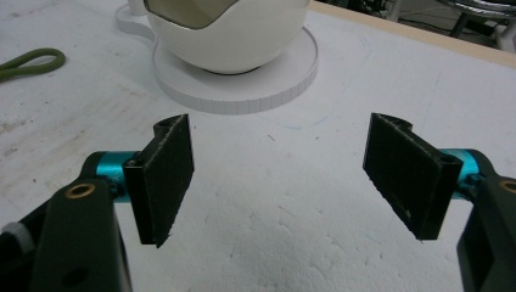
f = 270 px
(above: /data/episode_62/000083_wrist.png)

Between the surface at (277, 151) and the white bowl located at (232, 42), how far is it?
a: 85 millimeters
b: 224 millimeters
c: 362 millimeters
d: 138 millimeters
a
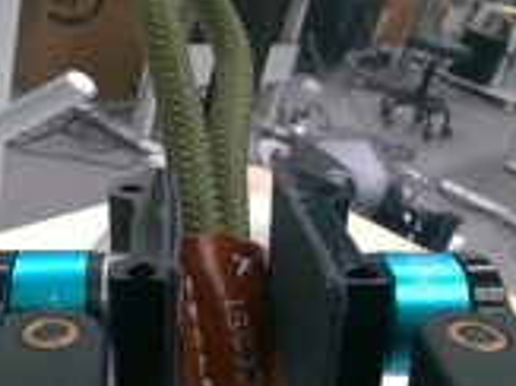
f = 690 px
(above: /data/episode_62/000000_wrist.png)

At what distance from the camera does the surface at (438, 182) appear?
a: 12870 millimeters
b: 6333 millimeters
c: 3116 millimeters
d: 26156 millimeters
c
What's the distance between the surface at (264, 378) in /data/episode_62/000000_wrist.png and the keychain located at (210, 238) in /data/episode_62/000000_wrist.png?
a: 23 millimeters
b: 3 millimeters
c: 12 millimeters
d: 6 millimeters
a
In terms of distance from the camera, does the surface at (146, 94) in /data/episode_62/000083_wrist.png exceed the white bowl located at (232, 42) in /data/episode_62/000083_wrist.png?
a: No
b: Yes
b
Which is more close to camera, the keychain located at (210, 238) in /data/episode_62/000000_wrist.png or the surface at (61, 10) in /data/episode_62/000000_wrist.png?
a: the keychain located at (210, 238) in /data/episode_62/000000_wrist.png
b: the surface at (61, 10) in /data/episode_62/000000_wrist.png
a
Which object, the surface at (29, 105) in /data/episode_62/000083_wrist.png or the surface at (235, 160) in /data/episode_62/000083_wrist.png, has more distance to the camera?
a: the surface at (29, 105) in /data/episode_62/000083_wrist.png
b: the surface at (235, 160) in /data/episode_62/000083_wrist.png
a
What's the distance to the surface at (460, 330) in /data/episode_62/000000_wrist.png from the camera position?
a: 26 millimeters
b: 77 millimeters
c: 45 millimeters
b
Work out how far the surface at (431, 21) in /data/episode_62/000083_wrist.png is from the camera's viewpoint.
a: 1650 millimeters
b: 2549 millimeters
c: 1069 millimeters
a
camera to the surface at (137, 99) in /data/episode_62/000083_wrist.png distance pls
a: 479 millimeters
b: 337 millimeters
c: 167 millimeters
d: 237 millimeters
d
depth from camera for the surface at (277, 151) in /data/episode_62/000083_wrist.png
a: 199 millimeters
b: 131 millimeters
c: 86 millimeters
a
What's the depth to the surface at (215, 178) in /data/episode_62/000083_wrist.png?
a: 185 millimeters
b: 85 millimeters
a
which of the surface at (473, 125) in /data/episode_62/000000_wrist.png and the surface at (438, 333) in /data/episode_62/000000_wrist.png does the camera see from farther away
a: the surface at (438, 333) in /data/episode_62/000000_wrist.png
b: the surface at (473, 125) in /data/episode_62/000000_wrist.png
b
